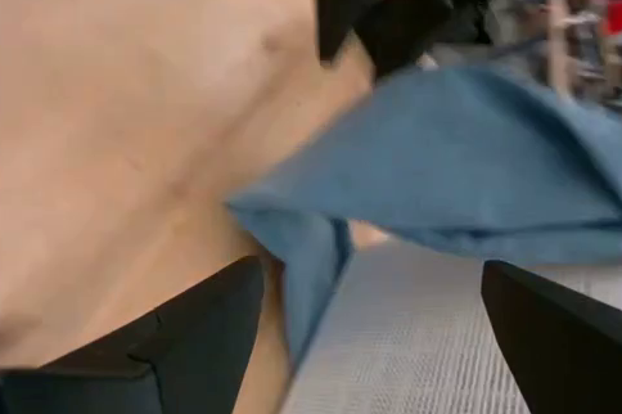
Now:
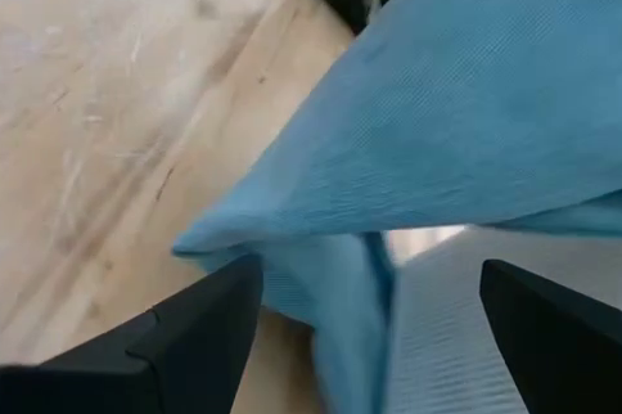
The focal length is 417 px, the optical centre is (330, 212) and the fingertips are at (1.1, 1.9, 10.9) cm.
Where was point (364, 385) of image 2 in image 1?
[310, 307]
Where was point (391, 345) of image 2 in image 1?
[335, 292]
